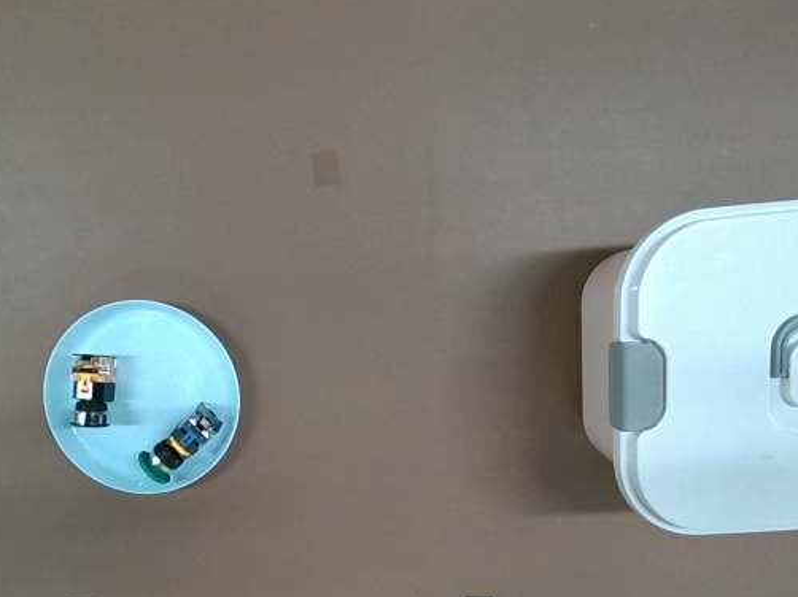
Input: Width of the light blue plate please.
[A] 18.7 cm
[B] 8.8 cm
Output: [A]
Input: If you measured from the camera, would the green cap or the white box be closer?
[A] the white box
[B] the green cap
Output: [A]
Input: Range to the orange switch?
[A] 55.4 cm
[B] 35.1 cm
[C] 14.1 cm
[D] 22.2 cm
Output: [A]
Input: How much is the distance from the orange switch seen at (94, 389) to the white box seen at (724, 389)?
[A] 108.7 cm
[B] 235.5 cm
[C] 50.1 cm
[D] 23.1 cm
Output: [C]
